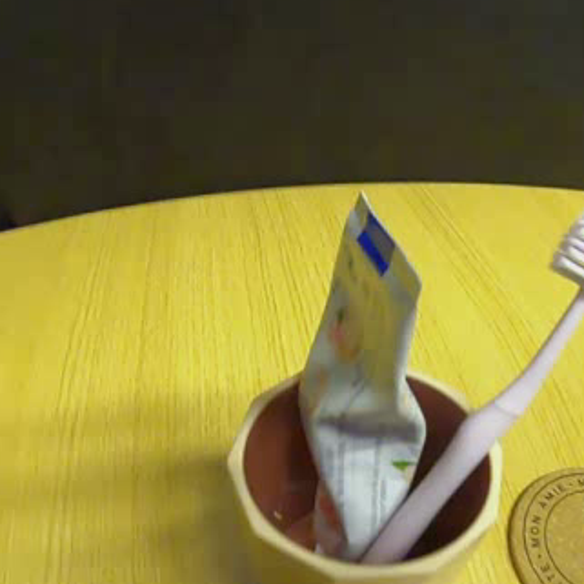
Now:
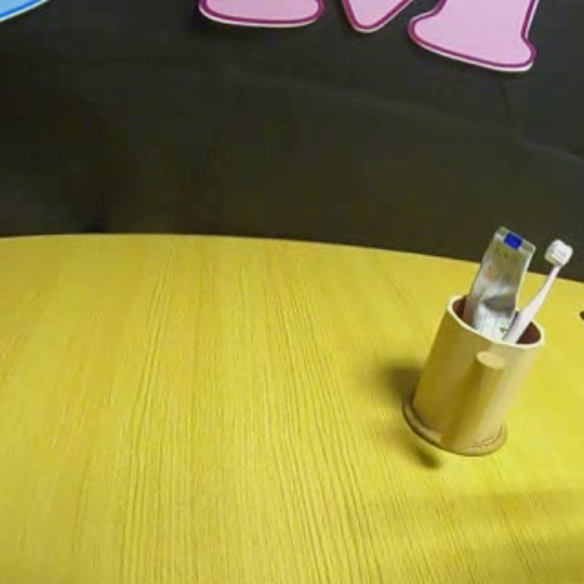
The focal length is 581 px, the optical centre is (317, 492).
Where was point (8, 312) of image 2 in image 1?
out of view
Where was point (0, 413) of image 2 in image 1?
out of view
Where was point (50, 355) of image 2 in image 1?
out of view
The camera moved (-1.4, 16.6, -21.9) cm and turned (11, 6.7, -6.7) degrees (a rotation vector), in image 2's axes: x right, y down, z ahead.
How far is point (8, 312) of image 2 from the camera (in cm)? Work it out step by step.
Match in image 1: out of view, so can't triangulate
Depth by eye: about 48.0 cm
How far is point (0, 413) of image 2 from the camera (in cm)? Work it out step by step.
Match in image 1: out of view, so can't triangulate
Depth by eye: about 38.3 cm
